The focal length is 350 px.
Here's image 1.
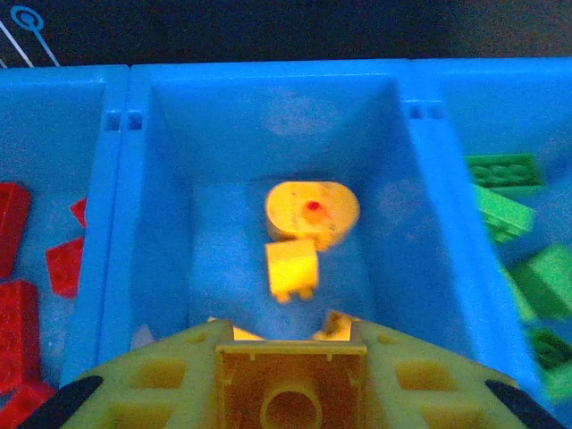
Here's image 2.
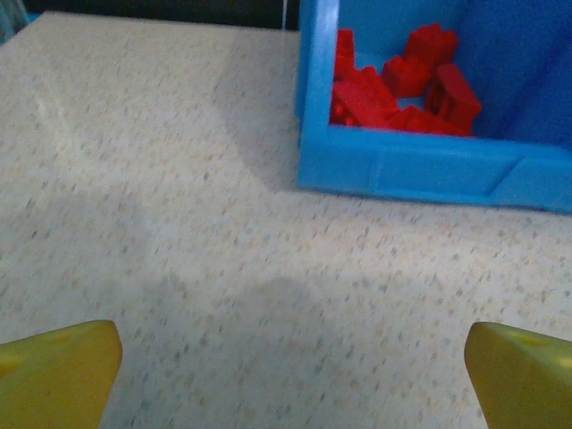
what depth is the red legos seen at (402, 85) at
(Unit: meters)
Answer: 0.297
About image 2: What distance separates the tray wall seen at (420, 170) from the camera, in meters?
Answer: 0.182
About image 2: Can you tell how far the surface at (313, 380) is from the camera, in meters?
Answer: 0.151
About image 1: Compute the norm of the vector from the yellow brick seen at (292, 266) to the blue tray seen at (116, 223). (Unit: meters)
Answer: 0.114
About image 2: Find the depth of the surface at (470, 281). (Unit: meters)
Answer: 0.189
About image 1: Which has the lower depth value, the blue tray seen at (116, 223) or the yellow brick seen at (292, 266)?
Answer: blue tray
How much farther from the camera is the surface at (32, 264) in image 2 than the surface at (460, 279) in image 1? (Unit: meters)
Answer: 0.032
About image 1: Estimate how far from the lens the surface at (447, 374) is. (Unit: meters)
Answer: 0.067
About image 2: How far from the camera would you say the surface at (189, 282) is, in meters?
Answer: 0.178
